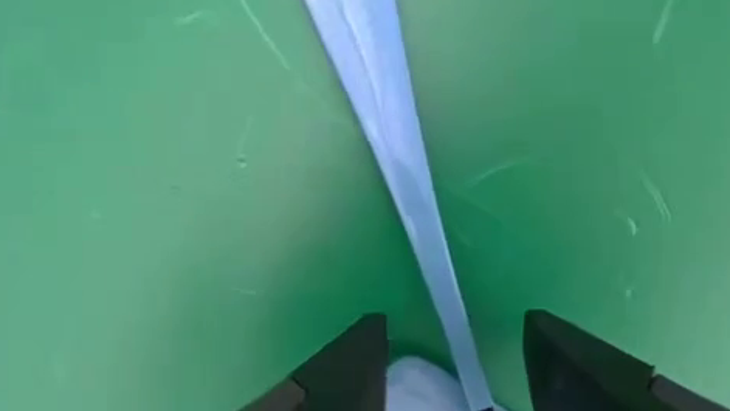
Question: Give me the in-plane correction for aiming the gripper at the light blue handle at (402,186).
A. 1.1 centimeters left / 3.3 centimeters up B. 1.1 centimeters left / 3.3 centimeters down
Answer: A. 1.1 centimeters left / 3.3 centimeters up

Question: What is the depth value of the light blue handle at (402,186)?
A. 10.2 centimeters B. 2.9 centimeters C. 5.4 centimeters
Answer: A. 10.2 centimeters

